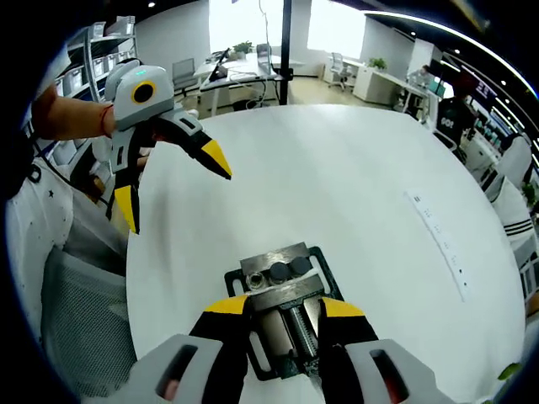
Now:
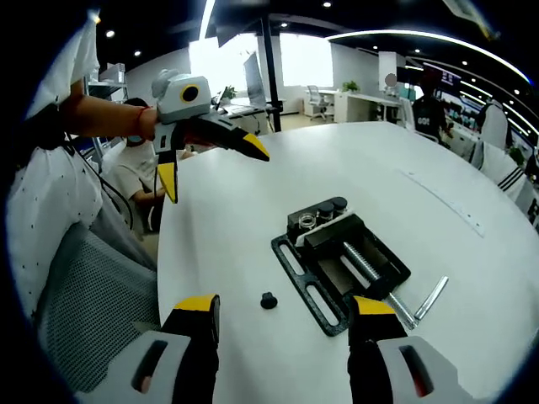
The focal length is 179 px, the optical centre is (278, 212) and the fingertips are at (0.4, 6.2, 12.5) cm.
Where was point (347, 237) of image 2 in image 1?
[297, 304]
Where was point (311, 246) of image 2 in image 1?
[253, 308]
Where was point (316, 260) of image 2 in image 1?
[258, 318]
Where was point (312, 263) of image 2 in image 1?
[255, 318]
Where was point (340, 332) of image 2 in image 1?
[274, 377]
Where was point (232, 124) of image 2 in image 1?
[194, 127]
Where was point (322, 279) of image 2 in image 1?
[263, 334]
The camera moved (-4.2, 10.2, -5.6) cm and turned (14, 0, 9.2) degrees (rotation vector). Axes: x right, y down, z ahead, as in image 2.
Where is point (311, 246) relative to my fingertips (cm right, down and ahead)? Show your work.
In image 1: (253, 308)
Lens distortion: too large to triangulate
Depth: about 19.0 cm
Right of the camera = (x - centre x) * depth / focal length = (311 - 278) * 19.0 / 179 = 3.5 cm
Down from the camera = (y - centre y) * depth / focal length = (246 - 212) * 19.0 / 179 = 3.6 cm
Offset = (right, down, depth) - fingertips = (3.5, 3.6, 19.0) - (0.4, 6.2, 12.5) = (3.1, -2.6, 6.5) cm
Is that point where the fingertips would close? no
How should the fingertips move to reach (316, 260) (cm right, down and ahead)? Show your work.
In image 1: (258, 318)
Lens distortion: too large to triangulate
Depth: about 19.2 cm
Right of the camera: about 4.3 cm
Down from the camera: about 5.4 cm
Offset = (right, down, depth) - fingertips = (4.3, 5.4, 19.2) - (0.4, 6.2, 12.5) = (3.9, -0.8, 6.7) cm
Is that point where the fingertips would close? no
